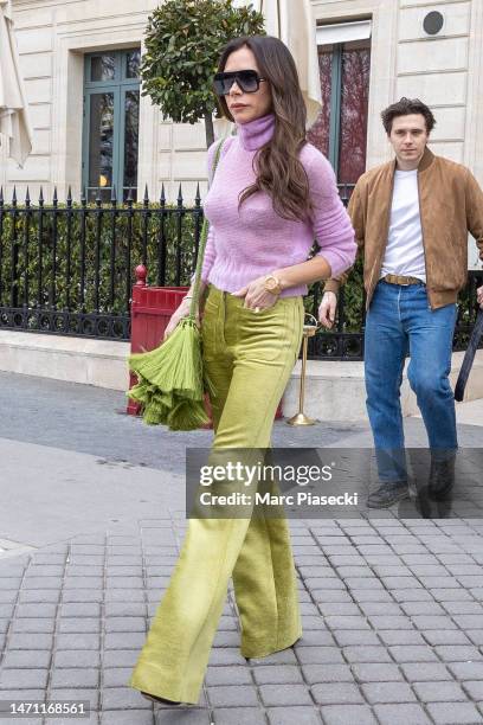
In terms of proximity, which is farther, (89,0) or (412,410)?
(89,0)

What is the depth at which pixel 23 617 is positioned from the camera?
3.68m

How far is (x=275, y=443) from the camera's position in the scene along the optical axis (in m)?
6.98

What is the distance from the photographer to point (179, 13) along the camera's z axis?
7930mm

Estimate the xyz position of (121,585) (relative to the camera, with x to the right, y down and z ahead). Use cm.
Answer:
(-48, 89, 405)

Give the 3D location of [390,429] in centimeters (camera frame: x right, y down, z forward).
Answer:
(80, 36, 546)

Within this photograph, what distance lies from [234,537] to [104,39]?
45.8 feet

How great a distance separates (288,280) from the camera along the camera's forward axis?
3.06m

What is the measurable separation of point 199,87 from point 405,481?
156 inches

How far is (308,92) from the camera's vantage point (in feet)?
25.5

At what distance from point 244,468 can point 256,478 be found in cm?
7

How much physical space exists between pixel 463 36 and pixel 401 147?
7608 millimetres

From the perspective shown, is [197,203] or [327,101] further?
[327,101]

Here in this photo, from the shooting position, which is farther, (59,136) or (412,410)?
(59,136)

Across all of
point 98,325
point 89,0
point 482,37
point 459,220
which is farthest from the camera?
point 89,0

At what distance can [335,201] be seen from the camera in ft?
10.3

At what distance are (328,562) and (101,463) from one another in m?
2.13

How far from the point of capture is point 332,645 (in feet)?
11.6

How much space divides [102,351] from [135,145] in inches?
293

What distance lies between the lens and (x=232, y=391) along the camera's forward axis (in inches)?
120

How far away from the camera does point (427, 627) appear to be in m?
3.75

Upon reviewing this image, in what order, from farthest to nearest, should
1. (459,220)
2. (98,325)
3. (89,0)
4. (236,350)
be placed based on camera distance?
(89,0)
(98,325)
(459,220)
(236,350)

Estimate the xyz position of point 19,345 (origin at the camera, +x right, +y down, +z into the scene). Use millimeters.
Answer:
(-2151, -166, 9891)
